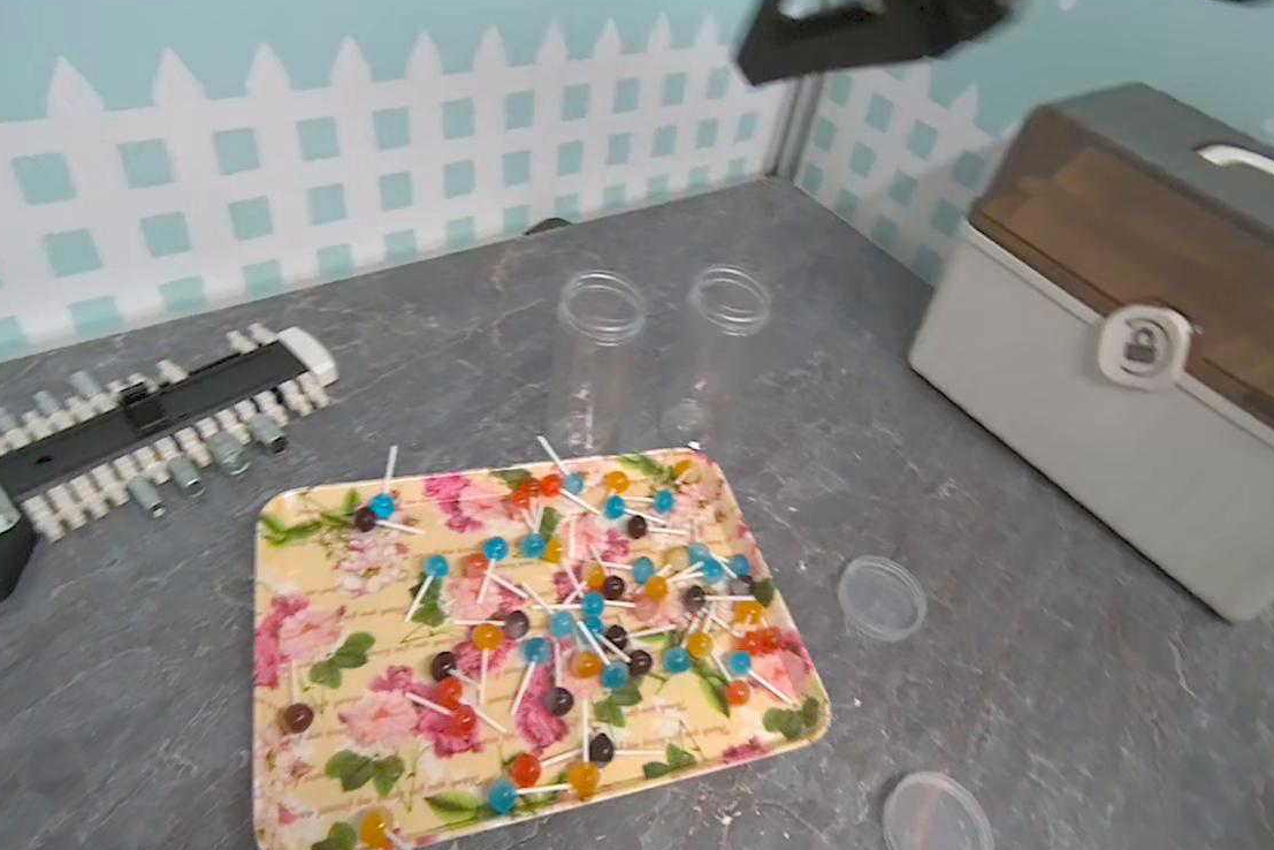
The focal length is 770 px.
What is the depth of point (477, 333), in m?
0.620
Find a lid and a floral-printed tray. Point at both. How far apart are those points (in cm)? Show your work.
Lid: at (933, 817), depth ≈ 41.7 cm
Floral-printed tray: at (381, 754), depth ≈ 38.6 cm
Difference across the image ≈ 29.2 cm
Depth difference = 41.7 − 38.6 = 3.1 cm
Distance = √(difference across the image² + depth difference²) = √(29.2² + 3.1²) = 29.4 cm
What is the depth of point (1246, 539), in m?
0.520
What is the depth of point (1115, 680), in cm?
50.2
